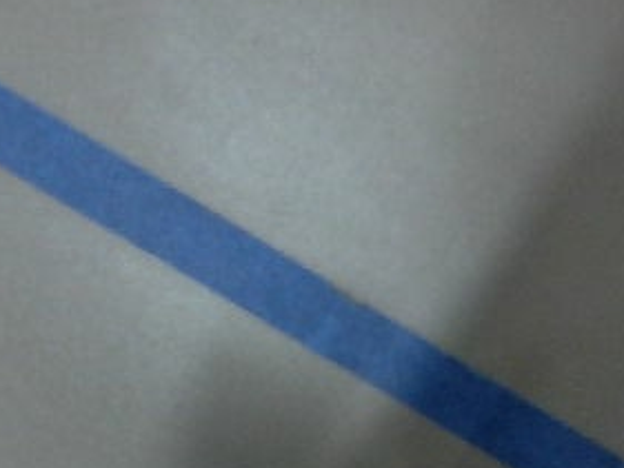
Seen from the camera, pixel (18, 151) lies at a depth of 14.5 centimetres.
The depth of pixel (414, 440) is 14.7 centimetres.
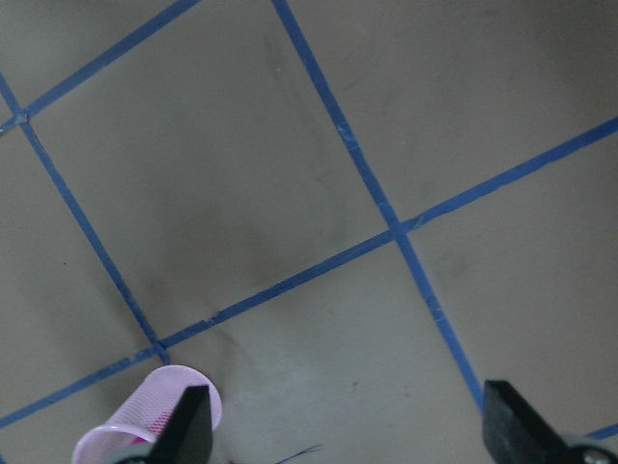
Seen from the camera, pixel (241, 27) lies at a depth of 35.1 centimetres.
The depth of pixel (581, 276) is 35.9 centimetres.
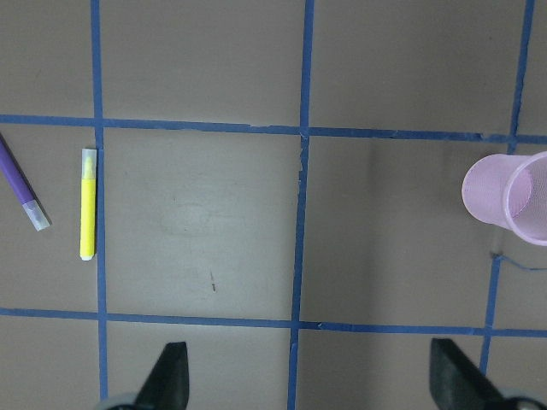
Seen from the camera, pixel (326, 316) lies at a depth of 49.3 centimetres.
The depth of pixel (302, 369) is 50.3 centimetres.
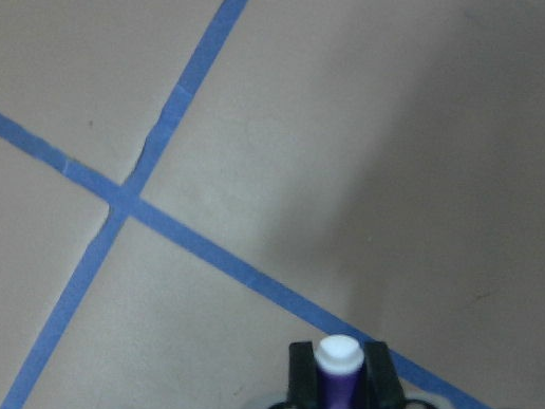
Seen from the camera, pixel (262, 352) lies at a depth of 24.5 centimetres.
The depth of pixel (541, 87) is 21.6 centimetres.
